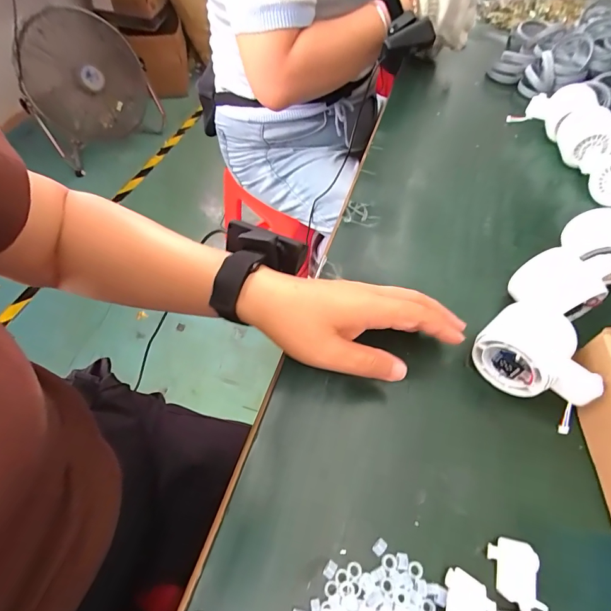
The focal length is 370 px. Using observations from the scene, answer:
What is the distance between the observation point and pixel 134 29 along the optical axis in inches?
62.35

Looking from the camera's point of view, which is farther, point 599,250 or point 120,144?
point 120,144

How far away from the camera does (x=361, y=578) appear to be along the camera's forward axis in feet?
0.715

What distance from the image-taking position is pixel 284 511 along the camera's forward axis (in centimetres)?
24.2

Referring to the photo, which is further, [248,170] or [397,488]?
[248,170]

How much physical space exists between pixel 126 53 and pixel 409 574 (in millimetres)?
1874

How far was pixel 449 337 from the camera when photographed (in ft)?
0.911

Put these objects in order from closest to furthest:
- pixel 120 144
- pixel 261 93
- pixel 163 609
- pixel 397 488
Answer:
pixel 397 488
pixel 163 609
pixel 261 93
pixel 120 144

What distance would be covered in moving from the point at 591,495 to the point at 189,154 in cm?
183.6

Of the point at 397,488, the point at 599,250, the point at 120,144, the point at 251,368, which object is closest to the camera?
the point at 397,488

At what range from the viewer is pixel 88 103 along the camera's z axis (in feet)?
4.616

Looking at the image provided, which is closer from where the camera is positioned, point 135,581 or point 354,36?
point 135,581

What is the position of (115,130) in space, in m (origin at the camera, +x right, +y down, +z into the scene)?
(-0.794, -0.727, 1.545)

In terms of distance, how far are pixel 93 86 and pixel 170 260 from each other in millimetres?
1474

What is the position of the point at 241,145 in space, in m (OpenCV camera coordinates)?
(-0.124, -0.309, 0.717)

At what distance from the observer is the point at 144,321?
118.4cm

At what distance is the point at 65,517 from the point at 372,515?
22.4cm

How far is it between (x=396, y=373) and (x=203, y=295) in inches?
6.93

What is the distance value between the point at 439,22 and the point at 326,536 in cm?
63.5

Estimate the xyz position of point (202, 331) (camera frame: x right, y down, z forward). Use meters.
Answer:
(-0.329, 0.086, 1.173)

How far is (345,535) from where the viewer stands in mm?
234

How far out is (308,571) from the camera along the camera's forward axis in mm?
223

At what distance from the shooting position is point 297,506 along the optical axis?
0.799 feet
